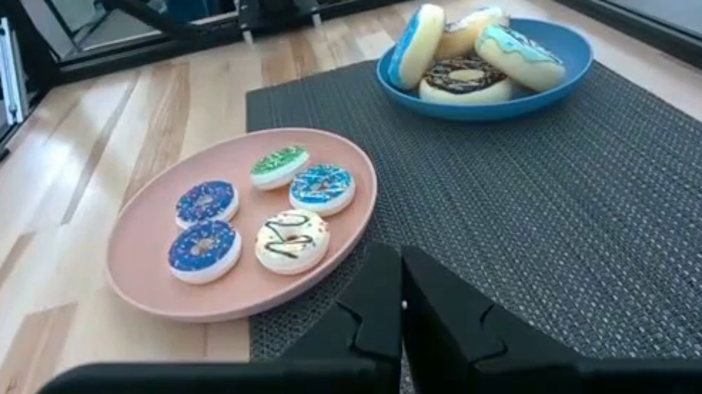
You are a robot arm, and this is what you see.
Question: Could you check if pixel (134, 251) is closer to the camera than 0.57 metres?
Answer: yes

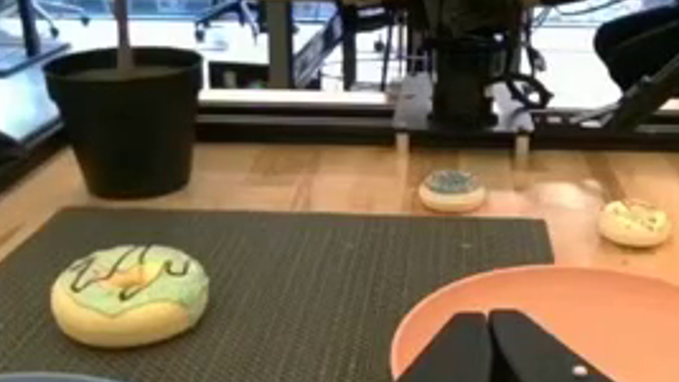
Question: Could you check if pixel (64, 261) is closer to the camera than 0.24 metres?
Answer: no

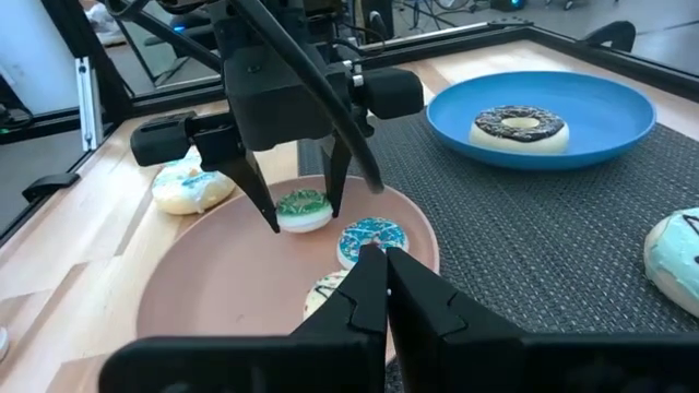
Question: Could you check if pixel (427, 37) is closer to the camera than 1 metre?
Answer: yes

